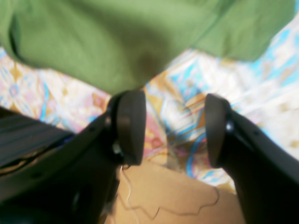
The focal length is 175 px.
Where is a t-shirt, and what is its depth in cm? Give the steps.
Position in the image: (95, 38)
Opposite edges: (3, 47), (267, 47)
Apparent size = 267 - 3 = 264 px
Actual size: about 22.9 cm
Distance = focal length * actual size / apparent size = 175 * 22.9 / 264 = 15.2 cm
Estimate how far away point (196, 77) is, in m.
0.148
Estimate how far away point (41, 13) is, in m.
0.153
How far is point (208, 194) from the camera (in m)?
1.038
